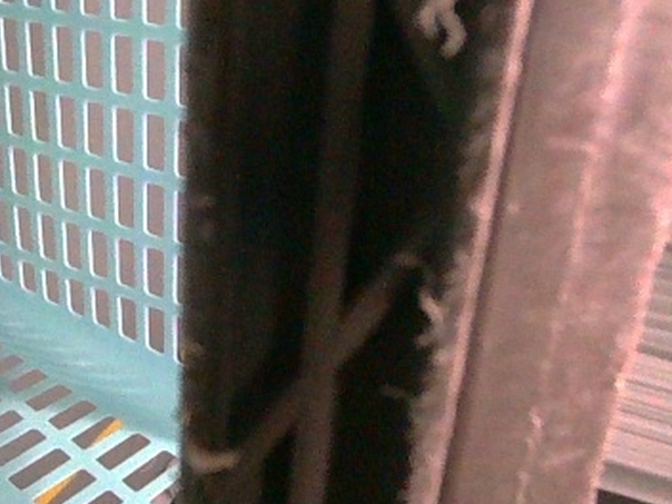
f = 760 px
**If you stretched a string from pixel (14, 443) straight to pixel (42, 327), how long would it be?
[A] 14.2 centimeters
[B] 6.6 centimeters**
[B]

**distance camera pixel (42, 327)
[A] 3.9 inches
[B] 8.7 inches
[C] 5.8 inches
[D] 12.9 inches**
[D]

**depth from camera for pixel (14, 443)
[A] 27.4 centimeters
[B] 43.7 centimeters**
[A]

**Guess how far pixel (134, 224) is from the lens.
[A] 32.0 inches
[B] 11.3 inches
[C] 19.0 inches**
[B]

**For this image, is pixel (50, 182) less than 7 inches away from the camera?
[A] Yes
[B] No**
[B]

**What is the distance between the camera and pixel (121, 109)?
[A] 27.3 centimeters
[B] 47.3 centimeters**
[A]

